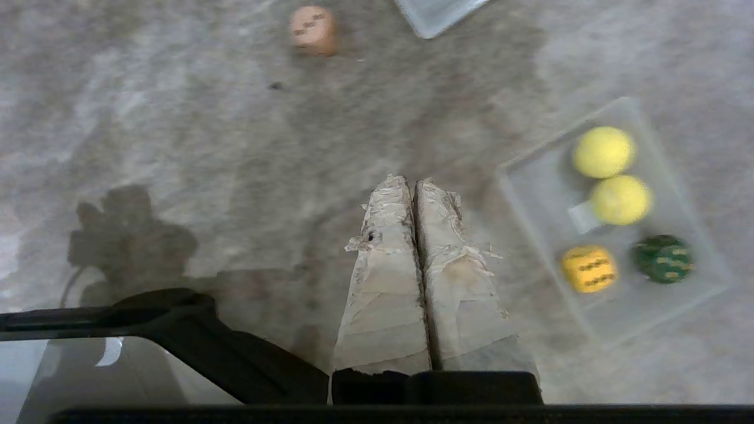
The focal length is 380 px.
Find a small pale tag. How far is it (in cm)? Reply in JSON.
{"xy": [582, 216], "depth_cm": 52.8}
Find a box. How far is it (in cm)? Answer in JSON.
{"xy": [531, 188], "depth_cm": 53.0}
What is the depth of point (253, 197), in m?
0.56
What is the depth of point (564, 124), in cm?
52.2
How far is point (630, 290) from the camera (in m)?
0.52
